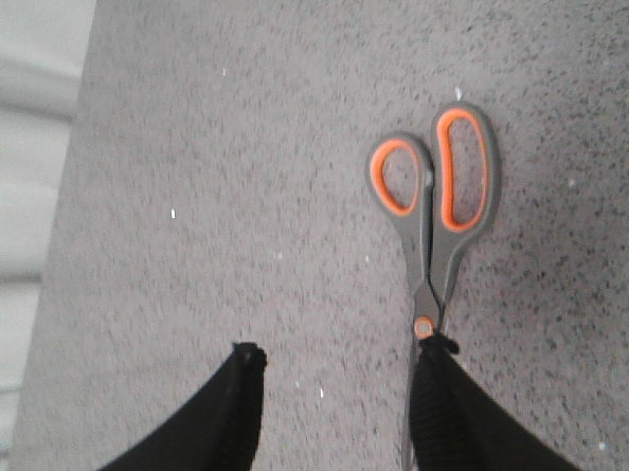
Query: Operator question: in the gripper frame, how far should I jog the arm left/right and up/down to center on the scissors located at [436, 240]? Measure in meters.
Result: 0.054 meters right / 0.029 meters down
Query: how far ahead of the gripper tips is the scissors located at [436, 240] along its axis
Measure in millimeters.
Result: 161 millimeters
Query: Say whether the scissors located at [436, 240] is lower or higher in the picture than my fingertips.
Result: higher
